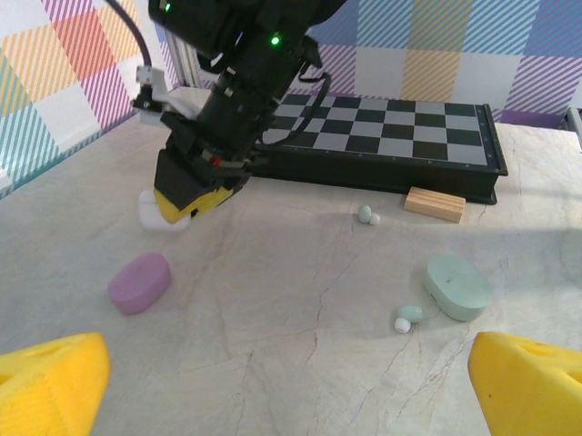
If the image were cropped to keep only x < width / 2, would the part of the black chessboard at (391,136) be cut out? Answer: yes
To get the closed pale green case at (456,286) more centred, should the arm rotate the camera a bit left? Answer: no
